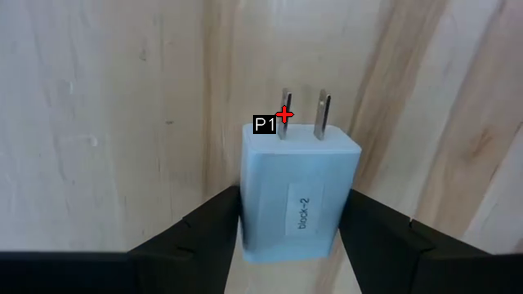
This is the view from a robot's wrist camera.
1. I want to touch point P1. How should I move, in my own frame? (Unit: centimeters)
To touch point P1, the robot must shift its gripper 0.4cm to the left, 3.8cm up and 1.7cm back.
